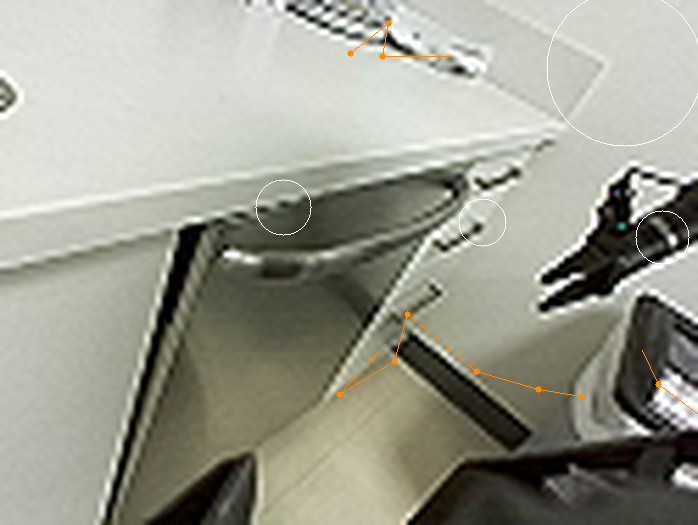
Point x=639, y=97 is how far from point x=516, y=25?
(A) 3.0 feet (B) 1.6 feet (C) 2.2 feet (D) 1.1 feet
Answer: D
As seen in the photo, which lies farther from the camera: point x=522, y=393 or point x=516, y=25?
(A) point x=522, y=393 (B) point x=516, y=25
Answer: A
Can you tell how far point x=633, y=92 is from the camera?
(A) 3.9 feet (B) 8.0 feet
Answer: A
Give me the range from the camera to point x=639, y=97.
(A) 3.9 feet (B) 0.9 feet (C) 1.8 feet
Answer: A
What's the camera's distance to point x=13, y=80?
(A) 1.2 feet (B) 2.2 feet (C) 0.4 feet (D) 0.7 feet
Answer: A
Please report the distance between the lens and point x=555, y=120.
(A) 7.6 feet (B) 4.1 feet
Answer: B
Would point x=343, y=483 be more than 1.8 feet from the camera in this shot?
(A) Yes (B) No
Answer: A
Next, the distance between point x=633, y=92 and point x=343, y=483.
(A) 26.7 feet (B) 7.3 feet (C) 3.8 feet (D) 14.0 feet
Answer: C
